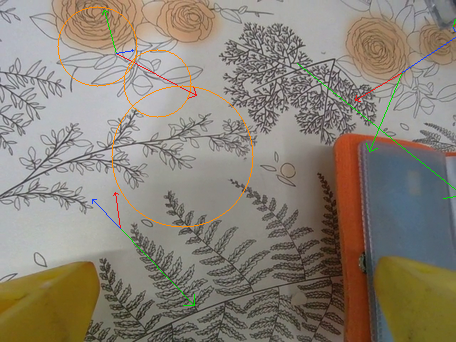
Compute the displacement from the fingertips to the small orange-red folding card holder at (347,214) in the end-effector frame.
right: 4.4 cm / up: 0.9 cm / forward: 2.2 cm
